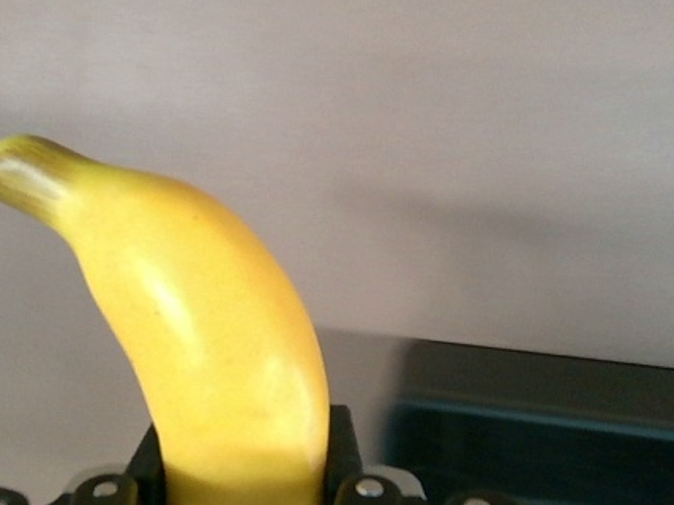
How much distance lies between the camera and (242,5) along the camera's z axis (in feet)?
1.064

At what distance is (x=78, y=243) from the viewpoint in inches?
4.99

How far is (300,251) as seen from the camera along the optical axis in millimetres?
348

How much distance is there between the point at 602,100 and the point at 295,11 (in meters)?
0.164

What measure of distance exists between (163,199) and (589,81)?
0.853ft

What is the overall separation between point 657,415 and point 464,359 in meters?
0.090

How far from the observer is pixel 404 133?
329 millimetres

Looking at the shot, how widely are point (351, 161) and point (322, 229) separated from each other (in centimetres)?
4.1

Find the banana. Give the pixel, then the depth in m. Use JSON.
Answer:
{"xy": [194, 347], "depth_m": 0.119}

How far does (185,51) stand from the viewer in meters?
0.332

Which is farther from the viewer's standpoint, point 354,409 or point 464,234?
point 354,409

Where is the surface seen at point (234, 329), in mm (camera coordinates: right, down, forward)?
(-20, 15, 120)

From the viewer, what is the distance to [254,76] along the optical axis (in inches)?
13.03

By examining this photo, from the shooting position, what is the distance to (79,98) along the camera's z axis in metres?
0.344

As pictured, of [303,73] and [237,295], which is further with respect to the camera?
[303,73]

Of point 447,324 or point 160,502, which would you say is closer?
point 160,502

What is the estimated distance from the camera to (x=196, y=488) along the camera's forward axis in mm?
125

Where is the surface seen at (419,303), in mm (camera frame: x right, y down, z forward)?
(45, 28, 346)
